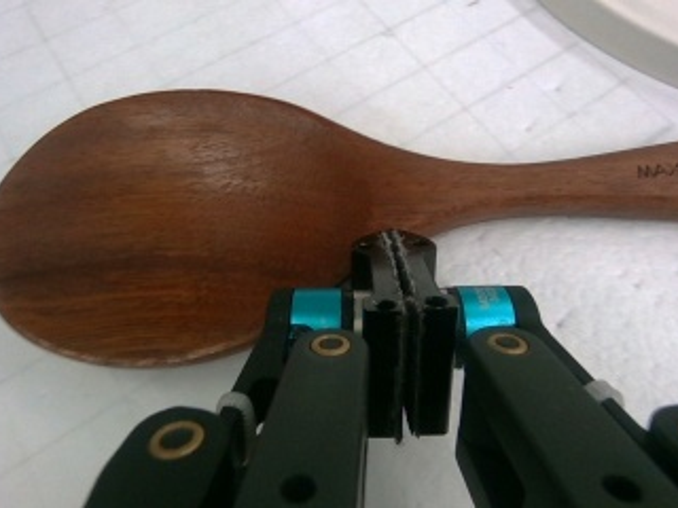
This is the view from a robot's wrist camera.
20 cm — is the dark wooden spoon at pixel (187, 212) closer than that to the camera? -> Yes
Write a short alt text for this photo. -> A black robotic gripper with blue accents hovers over a brown wooden utensil on a white surface.
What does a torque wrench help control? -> How tightly a bolt is turned
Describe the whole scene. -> A large brown wooden spoon lies on a white surface marked with faint lines, its handle running off to the right. A black gripper with blue parts and brass-coloured rings reaches in from the bottom. Part of a pale, curved object shows in the top right corner.
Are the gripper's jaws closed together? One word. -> Yes
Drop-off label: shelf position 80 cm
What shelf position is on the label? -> The label gives a shelf position of 80 cm.
